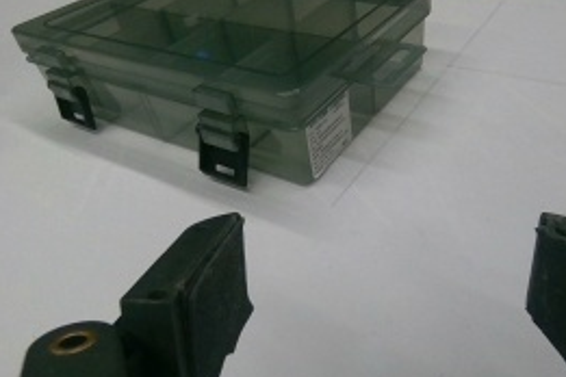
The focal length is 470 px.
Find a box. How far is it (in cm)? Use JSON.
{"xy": [248, 66], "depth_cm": 20.1}
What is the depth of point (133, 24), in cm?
29.6
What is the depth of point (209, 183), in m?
0.227
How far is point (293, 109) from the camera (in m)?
0.185
